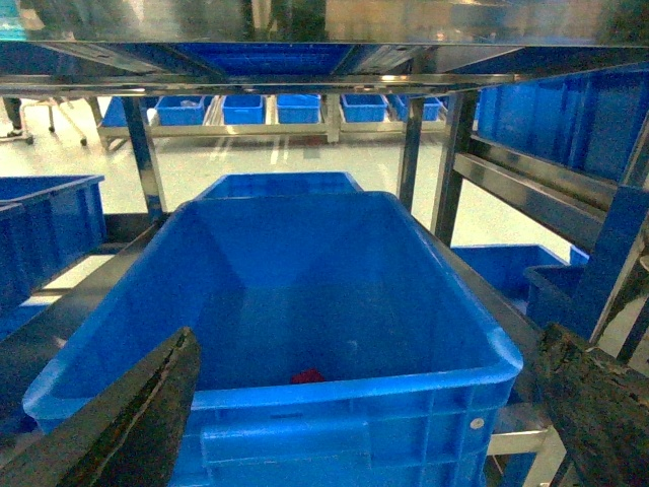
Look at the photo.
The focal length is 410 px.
[INFO] front-most of the spot at (122, 316), the spot at (473, 450): the spot at (473, 450)
[INFO] closest to lens, the spot at (343, 337) or the spot at (403, 387): the spot at (403, 387)
[INFO] more distant: the spot at (116, 241) or the spot at (598, 440): the spot at (116, 241)
